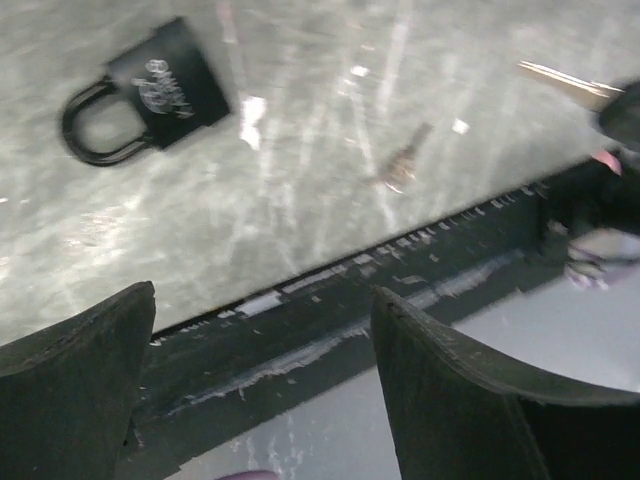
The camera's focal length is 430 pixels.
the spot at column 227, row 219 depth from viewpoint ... 289mm
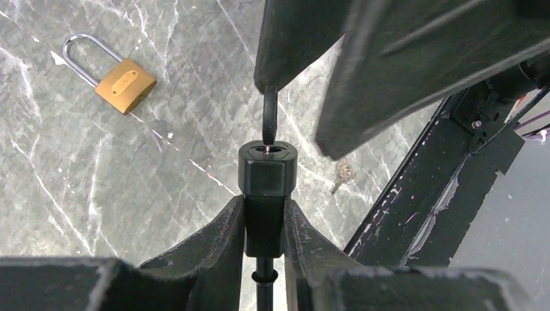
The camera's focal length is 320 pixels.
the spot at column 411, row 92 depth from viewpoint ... 102mm
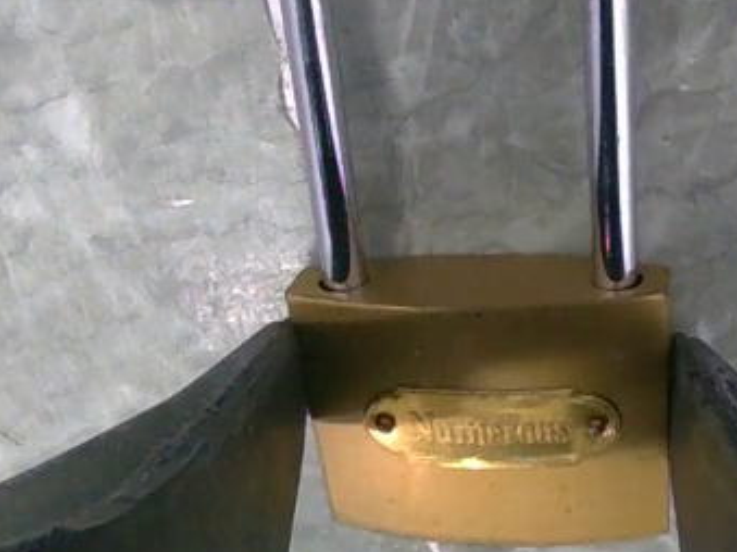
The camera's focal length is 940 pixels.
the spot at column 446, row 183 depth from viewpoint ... 142mm
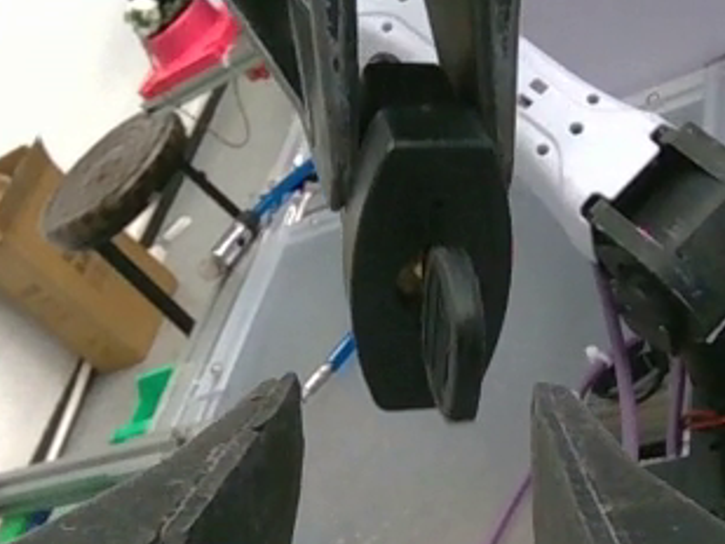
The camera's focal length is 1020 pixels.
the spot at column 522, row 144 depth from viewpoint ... 473mm
